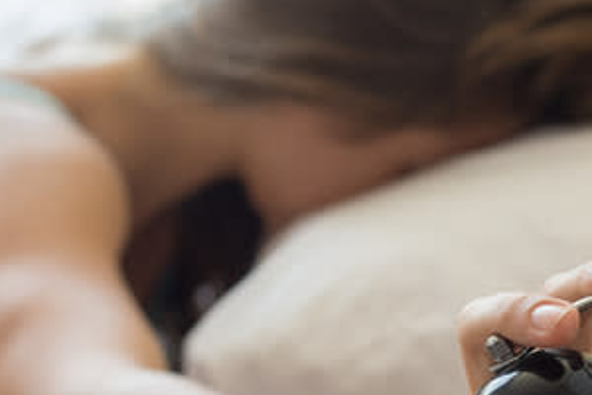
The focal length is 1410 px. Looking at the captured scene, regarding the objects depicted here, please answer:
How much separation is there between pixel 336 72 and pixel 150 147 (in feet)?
0.68

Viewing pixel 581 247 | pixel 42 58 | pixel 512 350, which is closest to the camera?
pixel 512 350

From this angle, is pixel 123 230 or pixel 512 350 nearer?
pixel 512 350

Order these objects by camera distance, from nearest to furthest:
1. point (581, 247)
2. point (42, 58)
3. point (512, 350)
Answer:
point (512, 350) → point (581, 247) → point (42, 58)

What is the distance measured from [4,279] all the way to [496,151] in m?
0.40

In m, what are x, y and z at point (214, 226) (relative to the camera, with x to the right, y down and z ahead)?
(-0.07, 0.03, 1.29)

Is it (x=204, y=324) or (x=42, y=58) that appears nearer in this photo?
(x=204, y=324)

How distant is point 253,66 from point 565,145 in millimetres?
260

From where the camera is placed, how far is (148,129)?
1.25 meters

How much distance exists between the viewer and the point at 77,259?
931mm

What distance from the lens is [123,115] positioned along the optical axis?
1.25 metres

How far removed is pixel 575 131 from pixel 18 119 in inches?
16.6

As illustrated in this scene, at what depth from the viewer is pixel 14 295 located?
2.90 feet

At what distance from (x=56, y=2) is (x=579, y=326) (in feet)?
4.85

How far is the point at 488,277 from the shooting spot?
2.93 ft

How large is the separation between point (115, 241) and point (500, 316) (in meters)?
0.52

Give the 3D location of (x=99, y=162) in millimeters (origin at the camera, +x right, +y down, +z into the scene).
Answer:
(-149, -27, 1063)

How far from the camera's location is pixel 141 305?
1290 mm

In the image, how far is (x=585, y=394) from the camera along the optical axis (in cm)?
49

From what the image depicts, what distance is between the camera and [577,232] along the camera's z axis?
91 cm

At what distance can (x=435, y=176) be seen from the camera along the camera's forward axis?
3.51 ft

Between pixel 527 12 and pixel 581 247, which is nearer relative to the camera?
pixel 581 247

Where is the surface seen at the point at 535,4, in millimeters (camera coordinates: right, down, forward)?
(181, -146, 1113)
